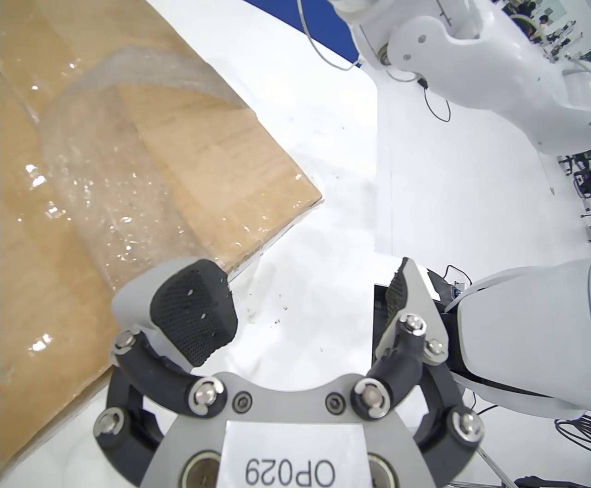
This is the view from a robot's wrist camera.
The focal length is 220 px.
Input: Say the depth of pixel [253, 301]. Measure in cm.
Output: Looks like 29.1 centimetres.
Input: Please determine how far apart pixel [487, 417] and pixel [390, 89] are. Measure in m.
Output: Estimated: 2.542 metres.
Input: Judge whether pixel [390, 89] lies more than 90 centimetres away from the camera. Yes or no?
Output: Yes.
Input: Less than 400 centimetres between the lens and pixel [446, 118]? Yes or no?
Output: Yes.
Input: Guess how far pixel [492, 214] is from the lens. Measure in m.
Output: About 1.895 metres from the camera.
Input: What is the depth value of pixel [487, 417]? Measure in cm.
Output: It's about 122.5 centimetres away.
